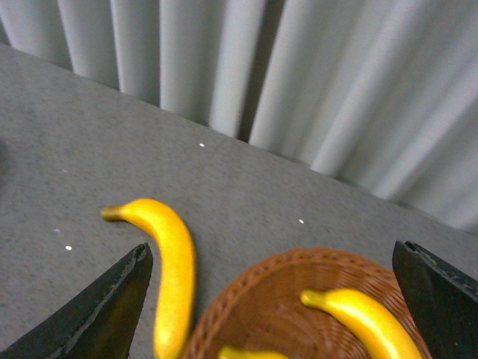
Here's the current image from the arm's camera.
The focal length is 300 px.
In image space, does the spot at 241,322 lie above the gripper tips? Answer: No.
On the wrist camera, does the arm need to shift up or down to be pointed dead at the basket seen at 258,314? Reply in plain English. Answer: Direction: down.
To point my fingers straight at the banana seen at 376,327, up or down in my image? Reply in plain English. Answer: Should be down.
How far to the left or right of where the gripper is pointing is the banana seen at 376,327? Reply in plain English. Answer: 12.0 cm right or so.
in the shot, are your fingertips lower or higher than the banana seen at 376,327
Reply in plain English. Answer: In the shot, the fingertips appear higher than the banana seen at 376,327.
